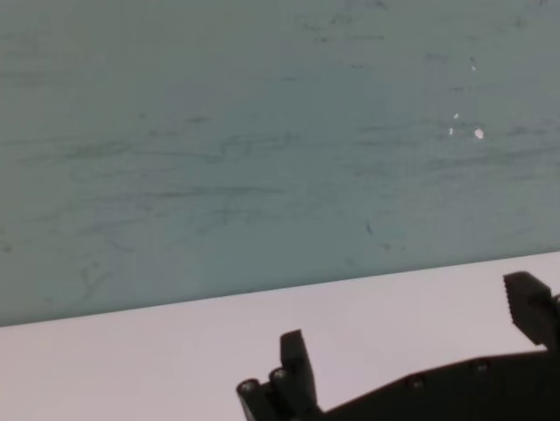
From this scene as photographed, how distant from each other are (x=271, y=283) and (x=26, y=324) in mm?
223

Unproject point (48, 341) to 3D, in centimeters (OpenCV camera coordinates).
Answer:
(-18.9, 10.7, 44.2)

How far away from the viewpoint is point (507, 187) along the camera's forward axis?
1.657ft

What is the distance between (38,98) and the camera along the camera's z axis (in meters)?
0.437

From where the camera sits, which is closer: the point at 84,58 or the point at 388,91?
the point at 84,58

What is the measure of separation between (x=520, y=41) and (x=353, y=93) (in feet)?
0.502

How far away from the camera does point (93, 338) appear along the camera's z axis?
44.0 cm

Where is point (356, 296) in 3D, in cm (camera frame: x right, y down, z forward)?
(6.7, 7.6, 46.9)

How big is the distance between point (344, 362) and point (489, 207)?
0.233 meters

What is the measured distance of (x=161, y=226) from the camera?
0.476 meters

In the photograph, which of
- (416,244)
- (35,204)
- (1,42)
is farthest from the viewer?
(416,244)

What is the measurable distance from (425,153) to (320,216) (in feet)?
0.363

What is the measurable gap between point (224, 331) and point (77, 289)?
0.149 metres

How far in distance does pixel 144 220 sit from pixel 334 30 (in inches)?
9.03

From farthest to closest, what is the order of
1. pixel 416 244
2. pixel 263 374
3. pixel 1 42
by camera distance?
pixel 416 244 > pixel 1 42 > pixel 263 374

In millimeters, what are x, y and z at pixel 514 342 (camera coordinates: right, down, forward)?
(165, 92, 377)

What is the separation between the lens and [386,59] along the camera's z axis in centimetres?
46.2

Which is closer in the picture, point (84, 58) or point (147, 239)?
point (84, 58)

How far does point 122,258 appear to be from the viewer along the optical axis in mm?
479

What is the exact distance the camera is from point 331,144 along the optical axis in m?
0.475

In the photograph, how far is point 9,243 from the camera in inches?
18.30

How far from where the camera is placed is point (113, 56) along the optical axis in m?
0.436

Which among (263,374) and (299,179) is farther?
(299,179)
